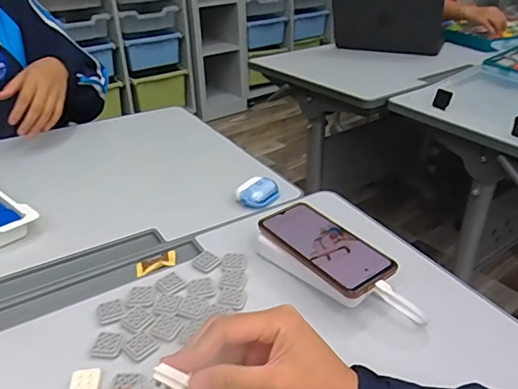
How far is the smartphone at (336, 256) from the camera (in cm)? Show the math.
Edges: (264, 217), (373, 288)
Real size parallel to the image plane ~ 14.7 cm
Apparent size = sqrt((373 - 264)**2 + (288 - 217)**2) = 130 px
Focal length ~ 470 px
Distance = focal length * real size / apparent size = 470 * 14.7 / 130 = 53.1 cm
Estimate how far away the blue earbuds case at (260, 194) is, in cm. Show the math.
Edges: (235, 193), (279, 193)
Real size parallel to the image plane ~ 6.5 cm
Apparent size = 279 - 235 = 44 px
Distance = focal length * real size / apparent size = 470 * 6.5 / 44 = 69.4 cm
